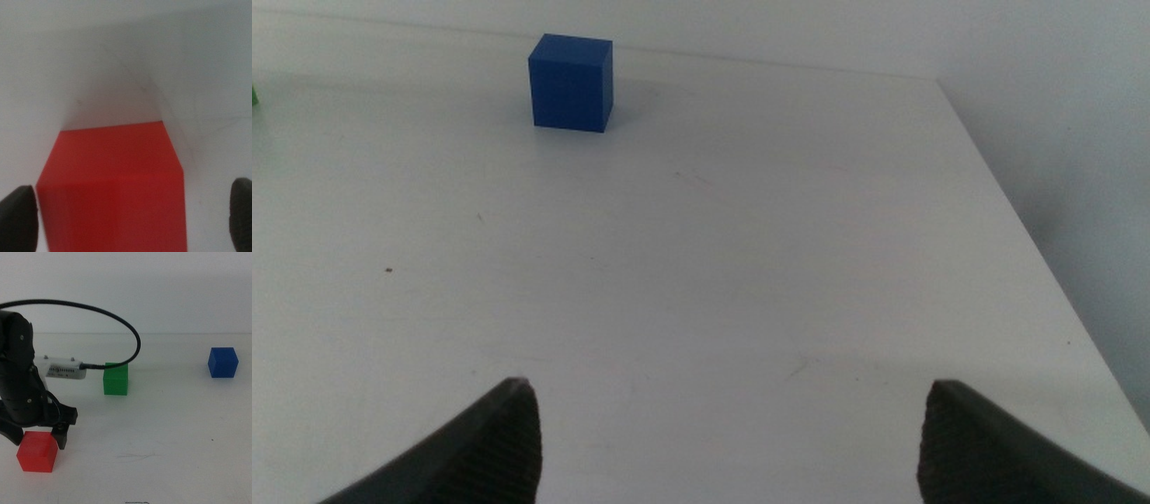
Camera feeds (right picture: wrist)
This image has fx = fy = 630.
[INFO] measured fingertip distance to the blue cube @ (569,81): 37.5 cm.
